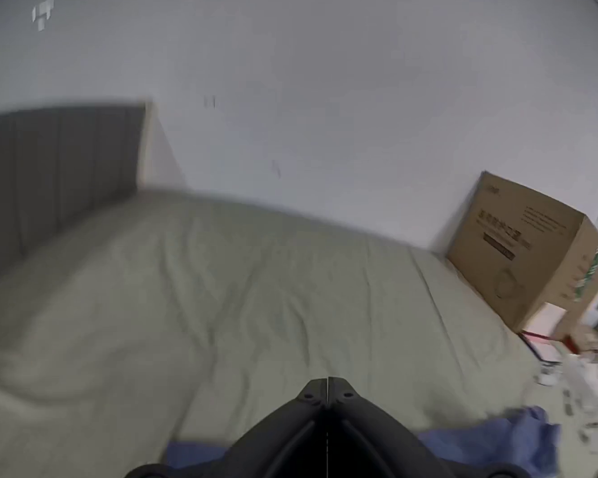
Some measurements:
1. How far away from the viewer does point 531,175 sit? Answer in cm. Leave out the unit.
98.8
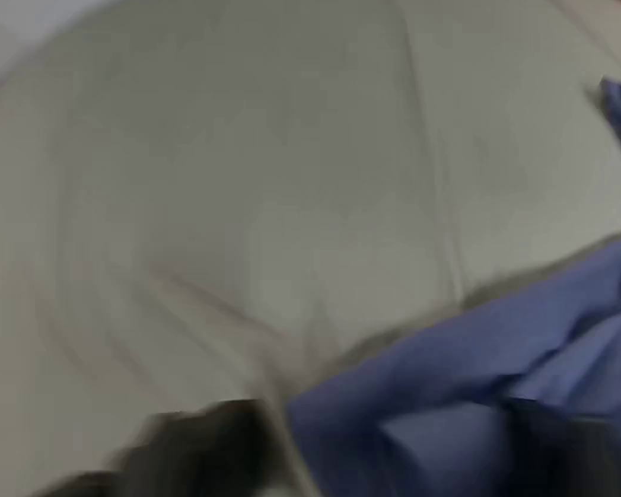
2. How far away from the viewer does point 194,239 sit? Answer in cm. Leave out the unit.
14.9
